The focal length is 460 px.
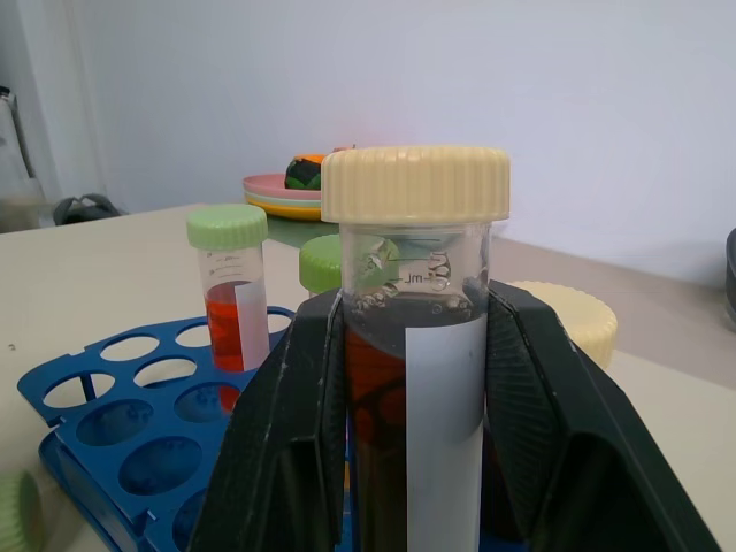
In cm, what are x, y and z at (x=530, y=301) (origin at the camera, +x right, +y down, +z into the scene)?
(2.9, 0.5, 7.9)

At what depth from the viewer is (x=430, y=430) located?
7.7 centimetres

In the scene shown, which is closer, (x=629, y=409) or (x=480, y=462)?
(x=629, y=409)

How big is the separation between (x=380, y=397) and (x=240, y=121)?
83.7 centimetres

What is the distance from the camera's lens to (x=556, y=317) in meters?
0.074

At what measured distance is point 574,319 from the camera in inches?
4.53

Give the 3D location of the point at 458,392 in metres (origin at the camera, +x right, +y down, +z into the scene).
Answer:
(0.016, 0.020, 0.077)

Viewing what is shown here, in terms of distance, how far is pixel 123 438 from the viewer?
0.181 meters

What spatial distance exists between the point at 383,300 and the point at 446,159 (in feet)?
0.080

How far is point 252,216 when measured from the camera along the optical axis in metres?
0.197

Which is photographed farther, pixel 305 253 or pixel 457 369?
pixel 305 253

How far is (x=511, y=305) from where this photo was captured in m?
0.077

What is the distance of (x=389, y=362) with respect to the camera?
7.5 centimetres

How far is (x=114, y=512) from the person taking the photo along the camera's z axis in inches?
5.79

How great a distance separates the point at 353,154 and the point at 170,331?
0.205m

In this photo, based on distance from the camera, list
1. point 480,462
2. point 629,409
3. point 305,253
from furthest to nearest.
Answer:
point 305,253 > point 480,462 > point 629,409

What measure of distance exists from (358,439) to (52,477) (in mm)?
199

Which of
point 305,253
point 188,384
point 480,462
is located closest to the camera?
point 480,462

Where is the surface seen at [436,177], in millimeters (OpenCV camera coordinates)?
(11, -14, 67)

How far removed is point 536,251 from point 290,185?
1.125ft

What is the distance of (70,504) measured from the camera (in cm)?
19.3

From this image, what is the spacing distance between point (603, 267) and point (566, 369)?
1.563ft

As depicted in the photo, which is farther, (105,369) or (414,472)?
(105,369)
